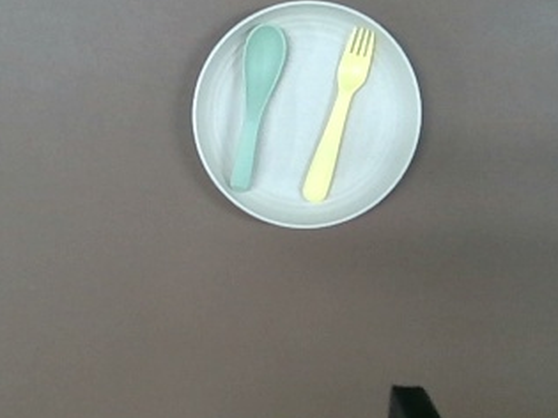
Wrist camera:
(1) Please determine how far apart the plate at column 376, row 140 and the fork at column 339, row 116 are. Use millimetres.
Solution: Somewhere around 41 millimetres.
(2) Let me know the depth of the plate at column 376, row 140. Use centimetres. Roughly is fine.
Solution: Somewhere near 63 centimetres.
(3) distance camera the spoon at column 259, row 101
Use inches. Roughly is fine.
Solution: It's 24 inches away.
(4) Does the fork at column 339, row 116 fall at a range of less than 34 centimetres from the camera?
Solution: no
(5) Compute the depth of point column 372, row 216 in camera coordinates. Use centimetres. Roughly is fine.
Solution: That's 64 centimetres.
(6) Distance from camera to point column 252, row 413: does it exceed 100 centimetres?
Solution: no
